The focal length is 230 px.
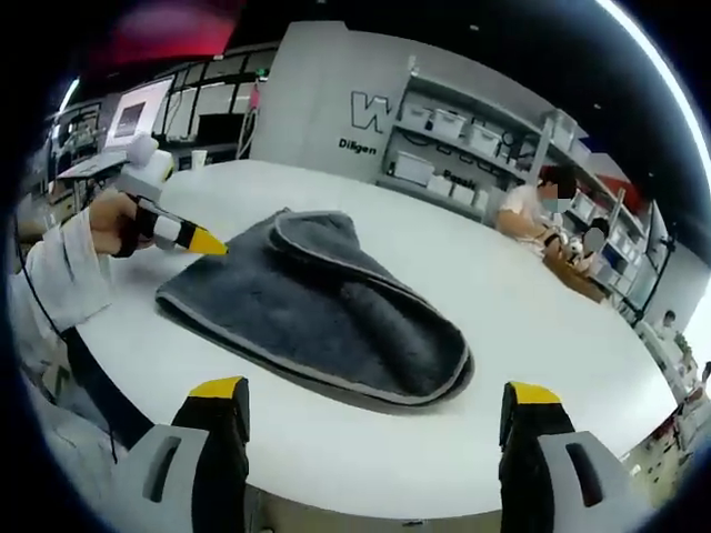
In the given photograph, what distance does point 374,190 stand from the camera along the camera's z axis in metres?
1.015

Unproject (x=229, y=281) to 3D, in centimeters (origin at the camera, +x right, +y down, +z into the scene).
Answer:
(-16.5, 0.7, 24.2)

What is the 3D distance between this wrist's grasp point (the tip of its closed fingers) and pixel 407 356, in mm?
83

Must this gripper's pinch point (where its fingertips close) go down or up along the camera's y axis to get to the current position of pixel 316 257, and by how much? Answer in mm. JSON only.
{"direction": "up", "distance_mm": 77}

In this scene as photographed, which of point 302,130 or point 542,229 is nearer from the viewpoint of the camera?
point 542,229

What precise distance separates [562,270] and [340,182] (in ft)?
3.512

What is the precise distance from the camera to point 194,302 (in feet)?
0.644

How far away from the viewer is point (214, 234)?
339 mm

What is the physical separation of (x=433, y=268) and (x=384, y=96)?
2.716 metres

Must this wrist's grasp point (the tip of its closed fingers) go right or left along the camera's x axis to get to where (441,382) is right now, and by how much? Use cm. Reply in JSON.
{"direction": "right", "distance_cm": 5.2}

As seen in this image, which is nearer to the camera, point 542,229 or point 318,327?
point 318,327

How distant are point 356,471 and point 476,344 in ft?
0.744

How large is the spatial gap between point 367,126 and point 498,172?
1.713m

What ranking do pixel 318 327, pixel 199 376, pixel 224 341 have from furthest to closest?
pixel 318 327
pixel 224 341
pixel 199 376

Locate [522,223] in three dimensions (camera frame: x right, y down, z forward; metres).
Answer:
(0.865, -0.293, 1.103)

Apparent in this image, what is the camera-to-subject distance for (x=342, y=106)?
7.381 ft

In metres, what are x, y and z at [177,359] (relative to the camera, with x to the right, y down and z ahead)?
(-0.173, 0.075, 0.149)

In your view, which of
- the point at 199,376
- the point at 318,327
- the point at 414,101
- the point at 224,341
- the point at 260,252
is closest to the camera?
the point at 199,376

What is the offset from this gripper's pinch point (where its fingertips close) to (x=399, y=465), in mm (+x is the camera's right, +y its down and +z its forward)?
(12, 91, 8)

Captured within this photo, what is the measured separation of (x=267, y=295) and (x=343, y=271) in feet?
0.299

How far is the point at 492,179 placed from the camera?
249.1 cm

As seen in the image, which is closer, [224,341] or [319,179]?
[224,341]

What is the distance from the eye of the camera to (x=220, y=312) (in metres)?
0.200

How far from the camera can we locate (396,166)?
2.266m

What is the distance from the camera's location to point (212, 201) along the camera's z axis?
46.2 centimetres

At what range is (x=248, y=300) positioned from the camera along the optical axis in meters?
0.228

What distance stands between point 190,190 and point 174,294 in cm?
50.0
